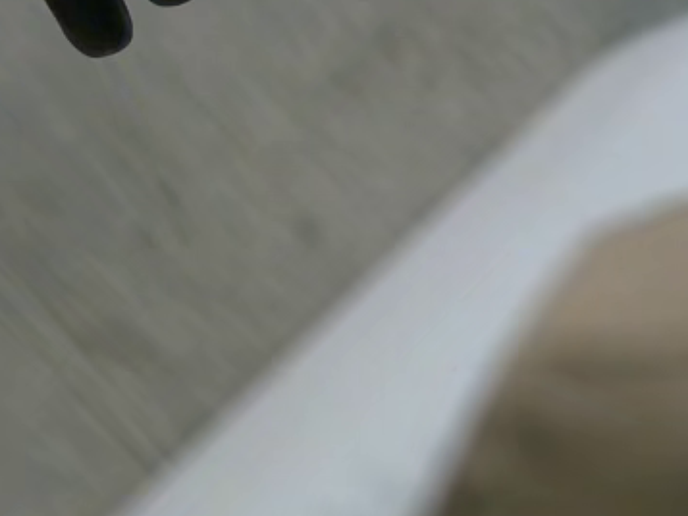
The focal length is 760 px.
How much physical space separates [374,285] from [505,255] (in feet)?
0.548

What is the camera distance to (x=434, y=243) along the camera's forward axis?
644 mm

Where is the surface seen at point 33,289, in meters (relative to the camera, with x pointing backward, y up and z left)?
(-0.563, -0.022, 0.223)

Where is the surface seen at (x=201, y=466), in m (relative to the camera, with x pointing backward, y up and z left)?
(-0.551, -0.148, 0.100)

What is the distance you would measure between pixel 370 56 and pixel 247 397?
0.331m

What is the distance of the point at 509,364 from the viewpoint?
14.71 inches

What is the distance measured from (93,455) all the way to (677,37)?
63.0cm

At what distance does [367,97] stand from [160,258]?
243 millimetres

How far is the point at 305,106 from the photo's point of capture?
0.672 m

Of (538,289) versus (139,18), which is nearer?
(538,289)

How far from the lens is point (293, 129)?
0.665 metres

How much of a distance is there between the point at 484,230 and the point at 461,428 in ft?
0.835

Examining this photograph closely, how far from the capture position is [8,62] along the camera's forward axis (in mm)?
566

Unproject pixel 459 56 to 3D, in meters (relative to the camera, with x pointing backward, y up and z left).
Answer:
(-0.755, 0.205, -0.118)

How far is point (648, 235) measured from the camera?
15.40 inches

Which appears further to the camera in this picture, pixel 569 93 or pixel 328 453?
pixel 569 93

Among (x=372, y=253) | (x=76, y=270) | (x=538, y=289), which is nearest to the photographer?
(x=538, y=289)

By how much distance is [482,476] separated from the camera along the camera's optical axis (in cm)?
31.1

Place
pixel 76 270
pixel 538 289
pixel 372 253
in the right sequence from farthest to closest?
pixel 372 253, pixel 76 270, pixel 538 289

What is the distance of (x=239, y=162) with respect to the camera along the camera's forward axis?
0.641m

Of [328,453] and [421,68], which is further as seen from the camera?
[421,68]

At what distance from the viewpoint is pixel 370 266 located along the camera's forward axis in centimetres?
69.0

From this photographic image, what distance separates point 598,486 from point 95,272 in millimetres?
429
